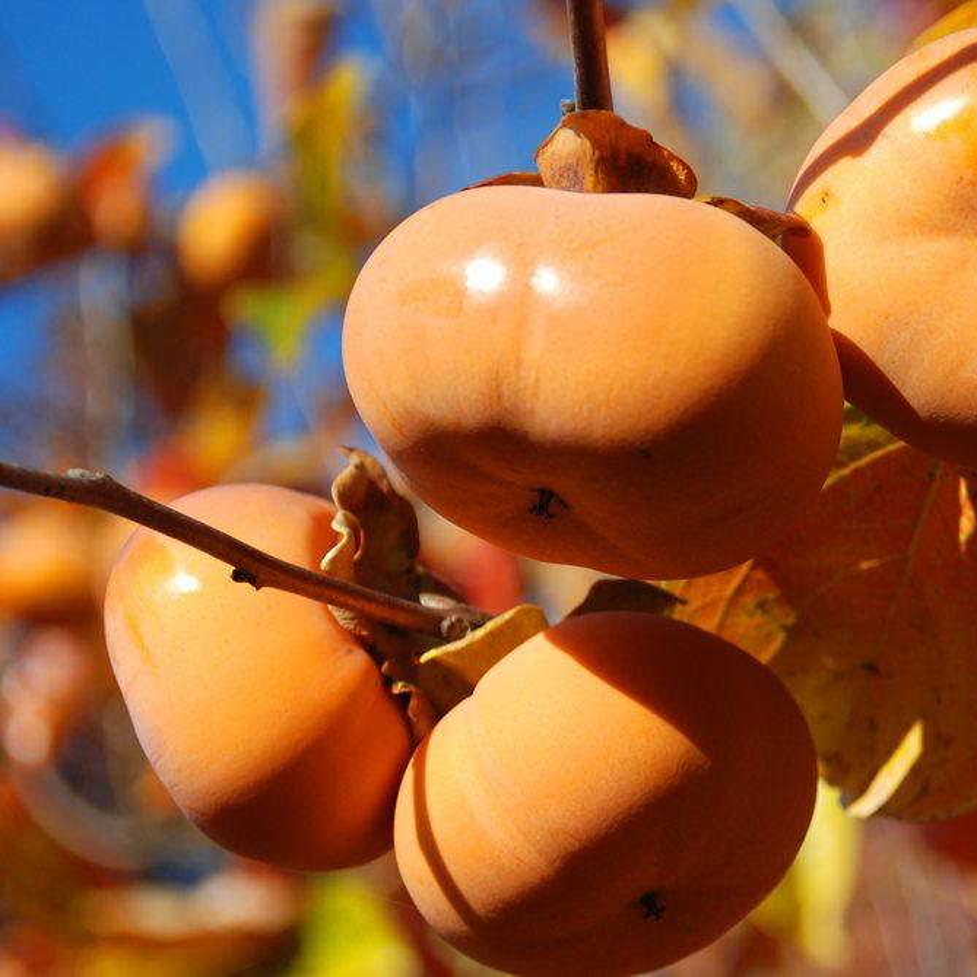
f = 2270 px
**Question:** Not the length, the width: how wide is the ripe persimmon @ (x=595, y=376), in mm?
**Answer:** Approx. 69 millimeters.

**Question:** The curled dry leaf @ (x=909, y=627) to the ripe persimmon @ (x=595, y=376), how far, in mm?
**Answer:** Approx. 112 millimeters.

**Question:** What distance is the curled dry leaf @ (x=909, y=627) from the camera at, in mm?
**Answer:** Approx. 398 millimeters.

